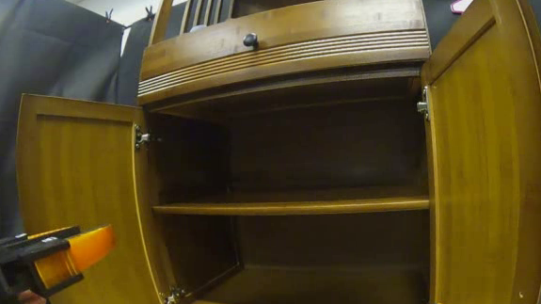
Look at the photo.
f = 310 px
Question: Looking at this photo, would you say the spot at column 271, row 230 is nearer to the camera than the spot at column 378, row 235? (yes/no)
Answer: no

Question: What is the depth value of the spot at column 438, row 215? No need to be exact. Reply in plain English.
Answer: 37 cm, roughly.

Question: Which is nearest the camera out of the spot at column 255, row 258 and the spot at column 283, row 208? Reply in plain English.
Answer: I'd say the spot at column 283, row 208.

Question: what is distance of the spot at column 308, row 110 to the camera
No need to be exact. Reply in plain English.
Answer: Estimated at 90 cm.

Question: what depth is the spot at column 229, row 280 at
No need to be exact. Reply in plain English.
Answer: It's roughly 85 cm from the lens.

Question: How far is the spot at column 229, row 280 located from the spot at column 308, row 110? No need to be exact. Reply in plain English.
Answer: It comes to 64 cm.

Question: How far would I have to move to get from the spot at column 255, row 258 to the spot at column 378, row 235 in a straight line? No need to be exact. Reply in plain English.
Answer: Looks like 43 cm.

